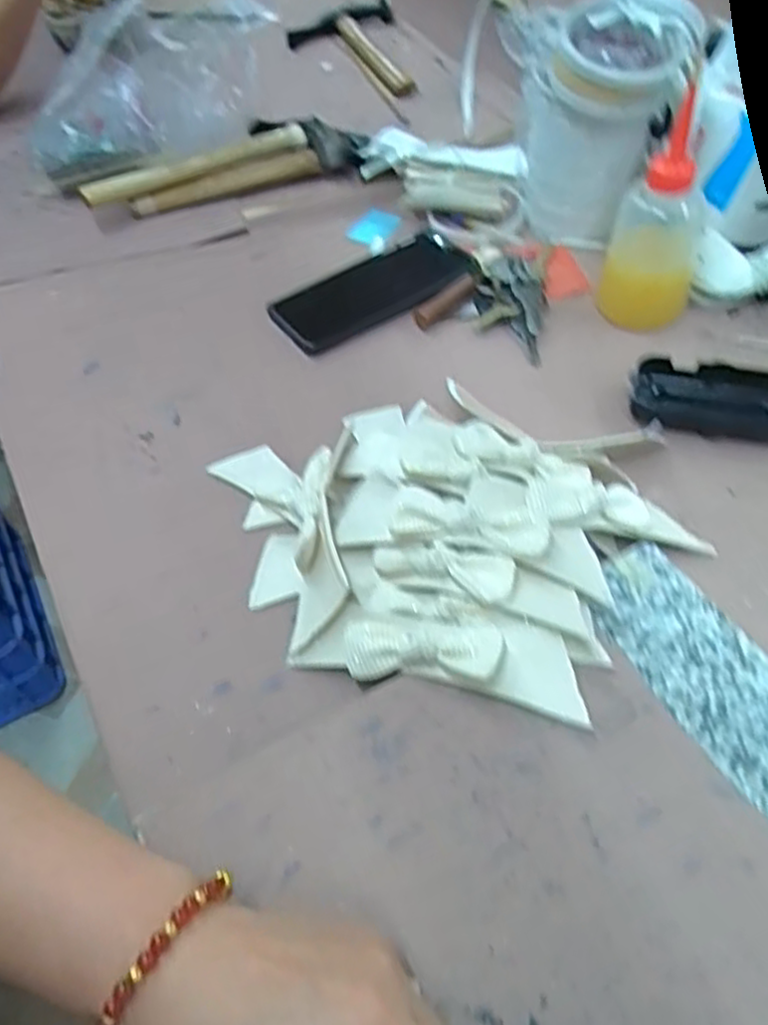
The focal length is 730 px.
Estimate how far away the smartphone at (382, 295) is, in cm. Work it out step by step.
Edge pixels: (285, 334), (460, 250)
Real size across the line of sight ≈ 15.7 cm
Apparent size = √((460 − 285)² + (334 − 250)²) = 194 px
Depth = focal length × real size / apparent size = 730 × 15.7 / 194 = 59.1 cm
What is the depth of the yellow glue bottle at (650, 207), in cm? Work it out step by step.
Edge pixels: (694, 81), (633, 331)
Real size across the line of sight ≈ 18.3 cm
Apparent size = √((694 − 633)² + (331 − 81)²) = 257 px
Depth = focal length × real size / apparent size = 730 × 18.3 / 257 = 52.0 cm
